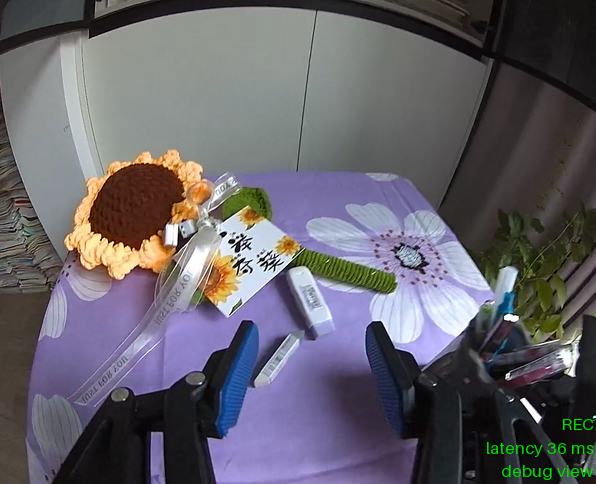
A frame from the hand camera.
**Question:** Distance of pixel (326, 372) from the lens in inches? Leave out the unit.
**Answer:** 8.3

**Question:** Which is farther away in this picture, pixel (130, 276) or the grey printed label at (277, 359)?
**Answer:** pixel (130, 276)

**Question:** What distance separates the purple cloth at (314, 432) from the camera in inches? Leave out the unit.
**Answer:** 6.7

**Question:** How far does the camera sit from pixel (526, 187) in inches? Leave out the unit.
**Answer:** 21.0

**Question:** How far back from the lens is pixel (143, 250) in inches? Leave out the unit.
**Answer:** 10.1

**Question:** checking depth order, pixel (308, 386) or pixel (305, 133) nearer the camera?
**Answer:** pixel (308, 386)

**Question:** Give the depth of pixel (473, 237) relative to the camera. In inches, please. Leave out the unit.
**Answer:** 30.1

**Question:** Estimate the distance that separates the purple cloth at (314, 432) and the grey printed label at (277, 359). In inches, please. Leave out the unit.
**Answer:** 2.7

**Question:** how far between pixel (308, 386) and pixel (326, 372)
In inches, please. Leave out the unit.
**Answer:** 0.8

